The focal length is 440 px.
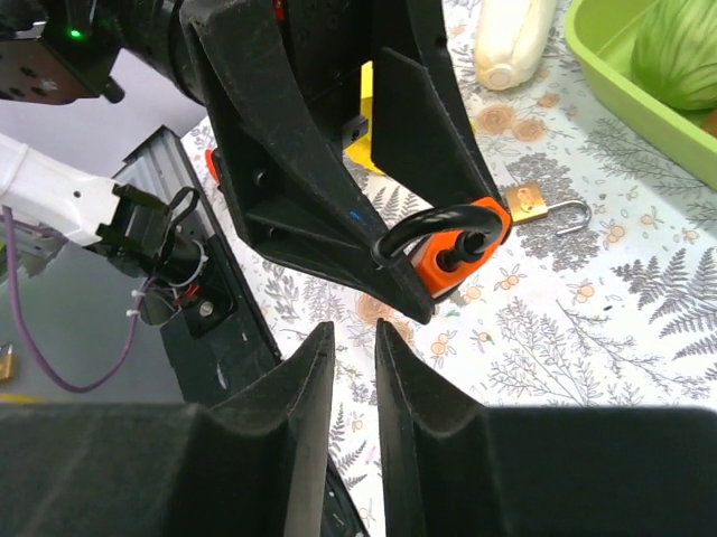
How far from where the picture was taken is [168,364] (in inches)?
21.17

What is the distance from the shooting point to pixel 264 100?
12.3 centimetres

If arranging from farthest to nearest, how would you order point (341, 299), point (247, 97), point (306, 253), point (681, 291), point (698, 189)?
point (341, 299)
point (698, 189)
point (681, 291)
point (306, 253)
point (247, 97)

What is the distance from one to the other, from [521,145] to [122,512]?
476mm

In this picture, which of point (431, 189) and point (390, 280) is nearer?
point (390, 280)

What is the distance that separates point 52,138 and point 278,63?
0.727 meters

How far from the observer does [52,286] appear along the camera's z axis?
0.716 meters

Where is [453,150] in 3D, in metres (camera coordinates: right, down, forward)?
(0.037, -0.048, 0.171)

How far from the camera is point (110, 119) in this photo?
69.2 cm

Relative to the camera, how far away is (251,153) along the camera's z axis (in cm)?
14.8

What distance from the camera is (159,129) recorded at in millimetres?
741

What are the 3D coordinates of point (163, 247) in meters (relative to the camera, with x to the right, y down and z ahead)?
(-0.224, -0.029, 0.501)

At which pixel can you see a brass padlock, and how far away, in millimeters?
(527, 204), 406 millimeters

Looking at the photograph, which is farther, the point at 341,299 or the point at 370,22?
the point at 341,299

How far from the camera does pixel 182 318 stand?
0.555 metres

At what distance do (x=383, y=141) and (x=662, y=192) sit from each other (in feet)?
0.989

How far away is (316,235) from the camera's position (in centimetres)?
15.9

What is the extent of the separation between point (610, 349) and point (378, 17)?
306mm
